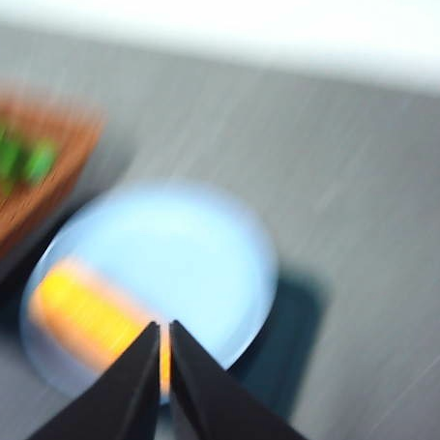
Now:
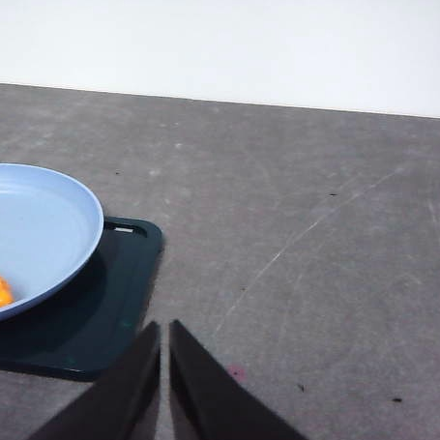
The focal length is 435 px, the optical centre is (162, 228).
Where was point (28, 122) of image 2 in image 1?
[200, 110]
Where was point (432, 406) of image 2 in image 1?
out of view
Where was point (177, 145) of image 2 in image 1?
[357, 154]
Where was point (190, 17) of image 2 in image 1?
out of view
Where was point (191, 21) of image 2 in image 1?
out of view
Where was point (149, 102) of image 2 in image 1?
[329, 81]
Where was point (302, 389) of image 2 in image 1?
out of view
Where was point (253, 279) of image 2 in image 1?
[425, 370]
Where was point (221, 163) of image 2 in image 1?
[408, 189]
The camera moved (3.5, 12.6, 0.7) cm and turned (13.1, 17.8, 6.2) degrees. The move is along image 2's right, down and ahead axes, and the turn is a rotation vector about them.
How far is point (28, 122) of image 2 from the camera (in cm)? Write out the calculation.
Match in image 1: (200, 110)
Lens distortion: small
Without the rotation = (200, 110) rotated by (-13.1, -17.8, -6.2) degrees = (56, 215)
Disparity in y = 215 - 122 = 93 px
Pixels from centre = 215 - 228 = -13 px
Depth = (focal length * move down - pixels from centre * move ahead) / disparity = (435 * 12.6 - (-13) * 0.7) / 93 = (5481 - (-9.1)) / 93 = 5490.1 / 93 = 59.0 cm
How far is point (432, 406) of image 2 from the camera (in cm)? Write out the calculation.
Match in image 1: out of view, so can't triangulate
Depth by eye ≈ 24.4 cm
